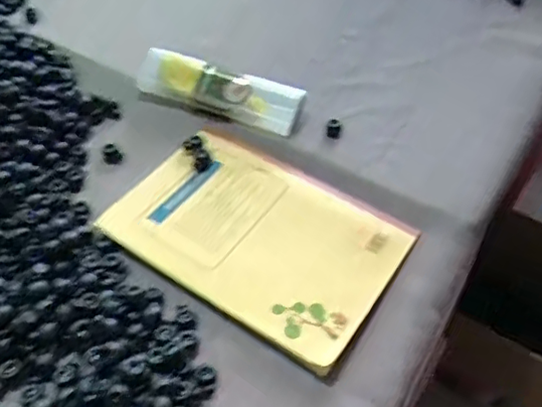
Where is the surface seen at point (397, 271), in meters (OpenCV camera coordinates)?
(0.091, 0.049, 0.438)

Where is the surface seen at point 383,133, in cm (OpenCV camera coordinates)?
(9.8, -6.1, 53.0)

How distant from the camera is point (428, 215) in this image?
0.46 metres

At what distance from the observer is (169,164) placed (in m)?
0.50

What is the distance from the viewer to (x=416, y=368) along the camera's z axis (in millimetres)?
404

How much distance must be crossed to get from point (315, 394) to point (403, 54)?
0.58 m

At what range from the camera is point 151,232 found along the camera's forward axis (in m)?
0.45

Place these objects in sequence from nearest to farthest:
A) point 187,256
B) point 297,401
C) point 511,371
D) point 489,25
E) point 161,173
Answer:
point 297,401 → point 187,256 → point 161,173 → point 489,25 → point 511,371

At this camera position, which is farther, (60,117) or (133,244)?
(60,117)

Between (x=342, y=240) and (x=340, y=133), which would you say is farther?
(x=340, y=133)

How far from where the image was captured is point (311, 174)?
1.676 feet

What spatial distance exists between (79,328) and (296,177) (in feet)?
0.69

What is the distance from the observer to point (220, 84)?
1.790 ft

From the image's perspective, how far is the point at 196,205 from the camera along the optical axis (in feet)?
1.58

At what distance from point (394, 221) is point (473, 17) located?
33.9 cm

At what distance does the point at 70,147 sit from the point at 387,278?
29.1 cm

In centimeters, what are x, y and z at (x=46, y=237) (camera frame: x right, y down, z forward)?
(-16.3, 2.4, 43.4)

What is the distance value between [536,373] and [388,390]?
54.8 centimetres

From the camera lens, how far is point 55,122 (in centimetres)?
51.5

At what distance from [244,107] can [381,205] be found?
14.9cm

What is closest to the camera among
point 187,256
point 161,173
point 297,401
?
point 297,401

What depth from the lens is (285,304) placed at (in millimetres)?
423
